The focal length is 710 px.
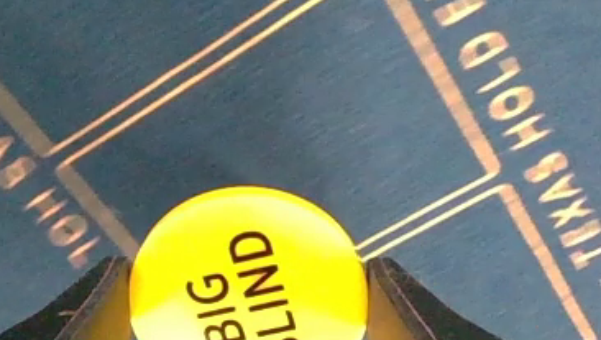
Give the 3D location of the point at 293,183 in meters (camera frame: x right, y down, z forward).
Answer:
(-0.002, 0.003, 0.173)

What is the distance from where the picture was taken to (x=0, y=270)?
0.184 m

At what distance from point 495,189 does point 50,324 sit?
11.3cm

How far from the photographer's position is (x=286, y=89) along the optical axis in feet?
0.531

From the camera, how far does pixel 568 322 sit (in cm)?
19.3

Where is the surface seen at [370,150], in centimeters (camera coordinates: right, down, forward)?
(1.6, -0.5, 16.9)

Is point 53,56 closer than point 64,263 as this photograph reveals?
Yes

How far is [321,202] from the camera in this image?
0.176 m

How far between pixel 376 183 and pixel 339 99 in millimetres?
24

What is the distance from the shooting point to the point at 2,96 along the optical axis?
161mm

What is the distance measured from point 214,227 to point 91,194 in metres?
0.050

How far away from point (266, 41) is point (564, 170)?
0.255ft

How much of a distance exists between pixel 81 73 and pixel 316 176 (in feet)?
0.197

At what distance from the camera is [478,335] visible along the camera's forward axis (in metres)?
0.099

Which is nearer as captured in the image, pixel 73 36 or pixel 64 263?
pixel 73 36

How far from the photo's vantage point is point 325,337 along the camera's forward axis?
0.478ft

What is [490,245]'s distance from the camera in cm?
18.2

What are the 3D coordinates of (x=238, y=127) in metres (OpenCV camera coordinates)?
(-0.015, -0.010, 0.166)

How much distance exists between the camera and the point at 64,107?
0.163 m

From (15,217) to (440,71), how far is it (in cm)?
11.1
